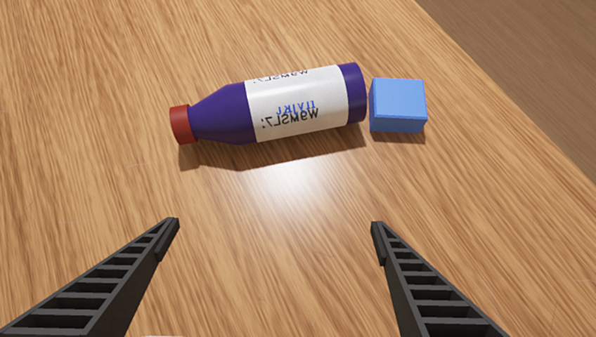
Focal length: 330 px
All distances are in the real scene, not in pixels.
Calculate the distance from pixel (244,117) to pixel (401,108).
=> 12 cm.
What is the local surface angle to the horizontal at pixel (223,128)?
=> 60 degrees.
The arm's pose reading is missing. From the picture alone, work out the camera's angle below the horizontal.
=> 65 degrees.
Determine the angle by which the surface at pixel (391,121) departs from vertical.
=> 1 degree.
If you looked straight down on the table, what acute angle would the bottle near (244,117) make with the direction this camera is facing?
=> 78 degrees.
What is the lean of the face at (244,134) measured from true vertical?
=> 16 degrees.
